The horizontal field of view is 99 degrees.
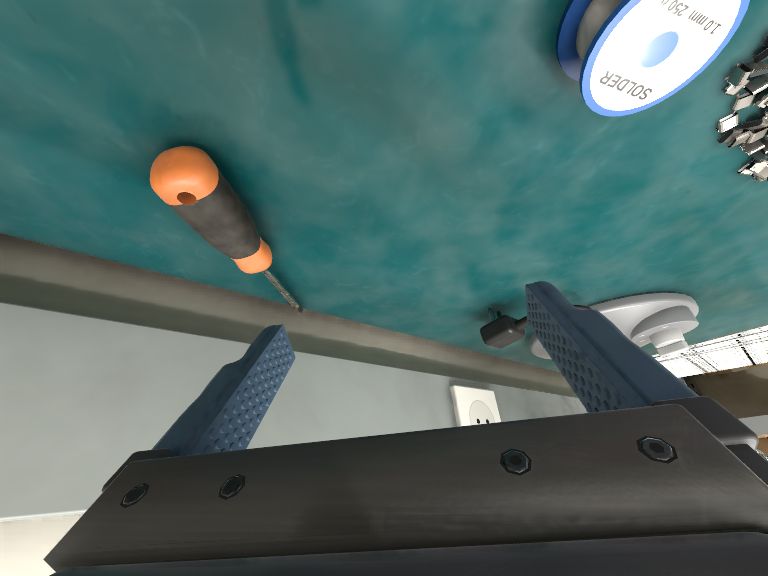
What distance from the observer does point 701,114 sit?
0.189 meters

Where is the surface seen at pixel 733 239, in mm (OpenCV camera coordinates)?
(327, -45, 305)

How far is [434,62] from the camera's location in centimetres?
15.4

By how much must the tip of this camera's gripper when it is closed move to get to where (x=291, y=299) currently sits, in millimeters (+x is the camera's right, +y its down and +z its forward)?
(-98, -5, 165)

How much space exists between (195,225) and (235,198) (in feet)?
0.092

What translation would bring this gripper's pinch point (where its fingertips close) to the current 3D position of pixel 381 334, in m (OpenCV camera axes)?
(-0.012, 0.046, 0.289)

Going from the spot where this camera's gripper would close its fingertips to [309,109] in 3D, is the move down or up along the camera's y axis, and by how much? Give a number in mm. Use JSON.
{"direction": "up", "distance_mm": 109}

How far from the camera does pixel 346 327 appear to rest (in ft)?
1.337

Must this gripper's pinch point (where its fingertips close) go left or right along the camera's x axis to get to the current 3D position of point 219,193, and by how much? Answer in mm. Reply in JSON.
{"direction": "left", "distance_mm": 100}

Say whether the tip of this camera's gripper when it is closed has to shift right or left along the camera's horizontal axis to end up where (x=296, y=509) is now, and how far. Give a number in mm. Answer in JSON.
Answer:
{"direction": "left", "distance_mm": 22}

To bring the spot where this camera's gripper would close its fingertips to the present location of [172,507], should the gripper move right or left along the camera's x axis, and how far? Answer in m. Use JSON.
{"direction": "left", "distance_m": 0.046}

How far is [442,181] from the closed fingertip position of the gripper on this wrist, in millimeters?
113

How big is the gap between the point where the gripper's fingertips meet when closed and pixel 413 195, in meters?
0.110

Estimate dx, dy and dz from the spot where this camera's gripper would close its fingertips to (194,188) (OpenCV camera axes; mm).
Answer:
(-107, -68, 17)

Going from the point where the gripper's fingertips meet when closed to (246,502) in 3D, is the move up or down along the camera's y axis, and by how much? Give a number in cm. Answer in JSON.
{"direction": "down", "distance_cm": 2.1}

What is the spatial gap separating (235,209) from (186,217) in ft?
0.087

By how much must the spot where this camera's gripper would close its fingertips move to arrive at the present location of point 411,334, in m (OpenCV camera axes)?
(0.029, 0.047, 0.292)

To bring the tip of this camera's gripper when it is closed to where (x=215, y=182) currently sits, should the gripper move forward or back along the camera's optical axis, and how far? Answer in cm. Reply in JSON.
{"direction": "forward", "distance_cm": 2.5}

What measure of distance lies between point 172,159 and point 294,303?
7.01 inches

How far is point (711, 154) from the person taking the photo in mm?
215
